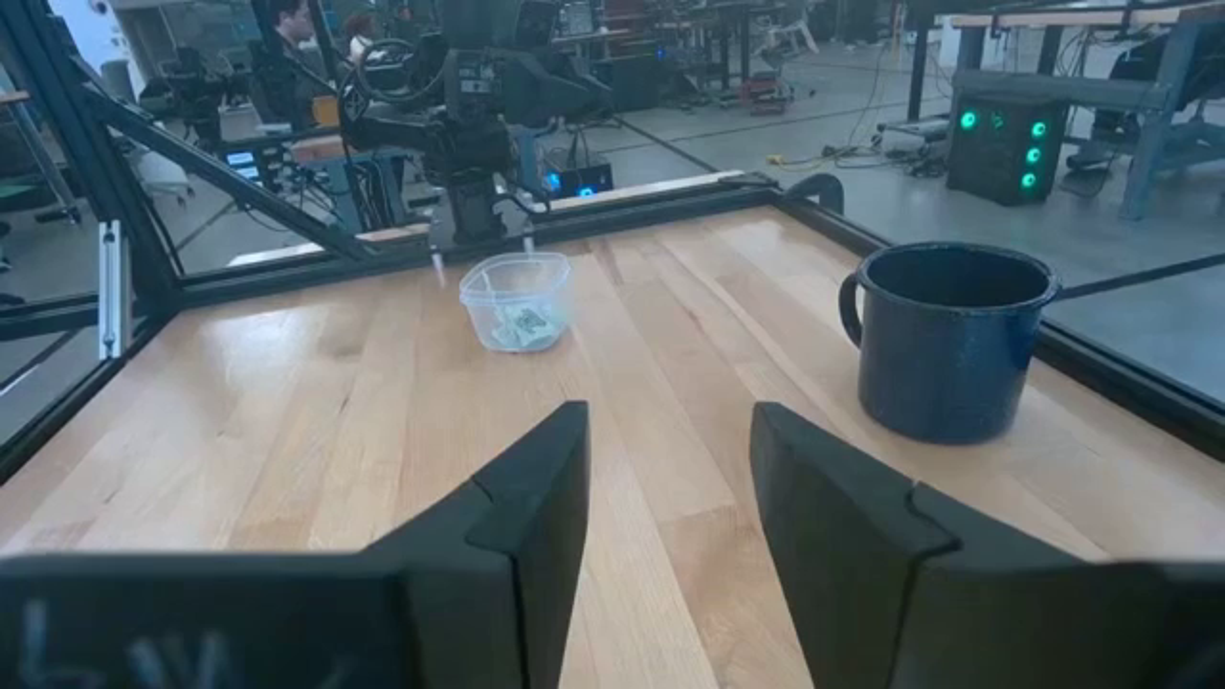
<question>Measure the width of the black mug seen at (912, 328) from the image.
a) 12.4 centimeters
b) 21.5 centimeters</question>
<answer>a)</answer>
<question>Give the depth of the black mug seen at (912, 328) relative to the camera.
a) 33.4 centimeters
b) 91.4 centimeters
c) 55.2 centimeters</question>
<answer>a)</answer>
